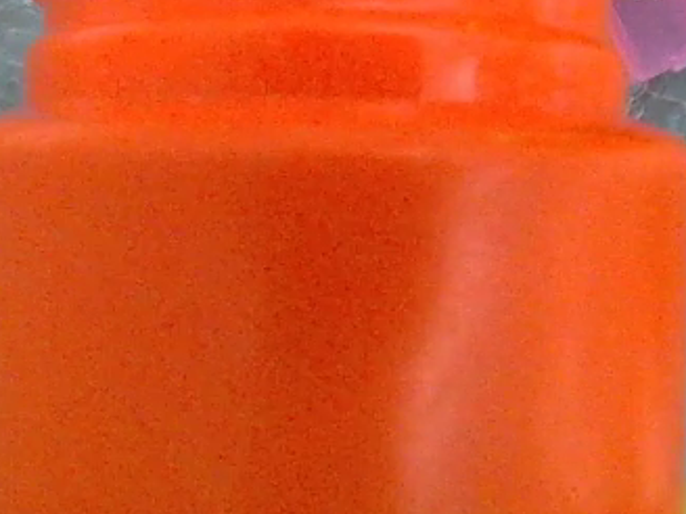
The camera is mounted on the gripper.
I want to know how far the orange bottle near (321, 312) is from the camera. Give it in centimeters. 4.8 cm.
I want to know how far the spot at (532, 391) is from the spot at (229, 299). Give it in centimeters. 1.9 cm.
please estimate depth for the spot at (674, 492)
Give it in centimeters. 6.3 cm.
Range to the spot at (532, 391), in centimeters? 5.2 cm.
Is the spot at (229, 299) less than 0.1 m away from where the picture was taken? Yep.
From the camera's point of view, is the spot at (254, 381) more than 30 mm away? Yep.
